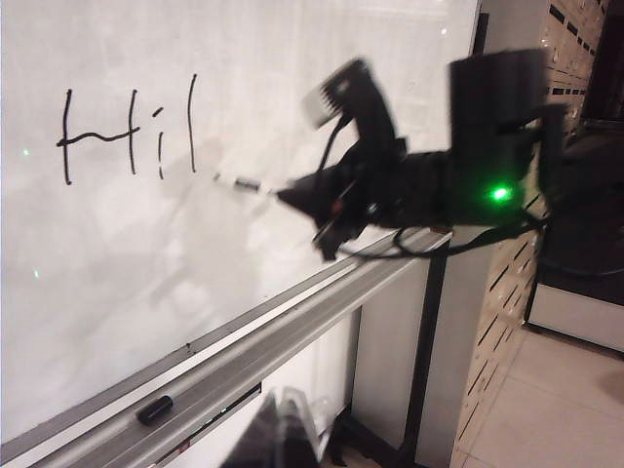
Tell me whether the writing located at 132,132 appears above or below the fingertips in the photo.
above
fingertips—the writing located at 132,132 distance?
33.9 centimeters
